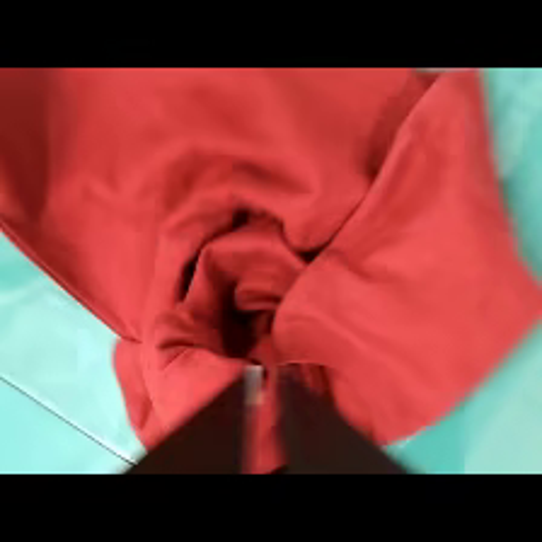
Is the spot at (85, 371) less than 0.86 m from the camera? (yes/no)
Yes
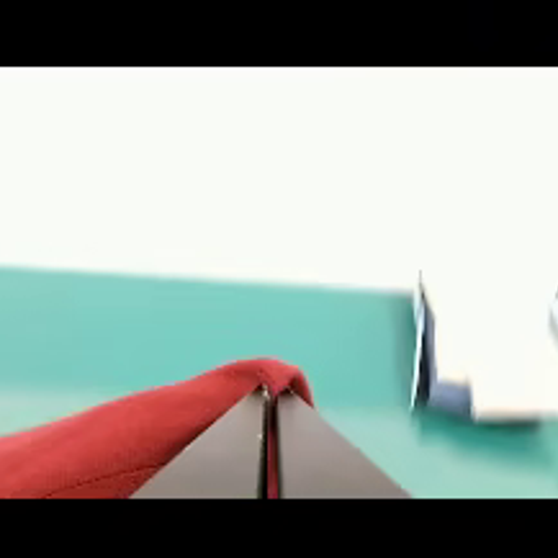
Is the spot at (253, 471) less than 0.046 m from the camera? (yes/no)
No
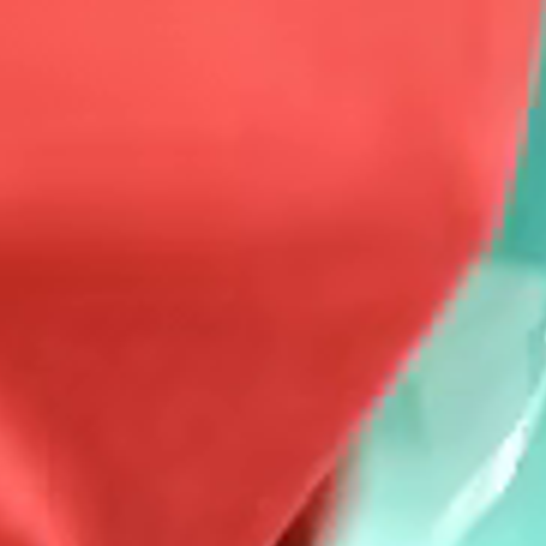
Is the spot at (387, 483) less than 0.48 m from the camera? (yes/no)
Yes
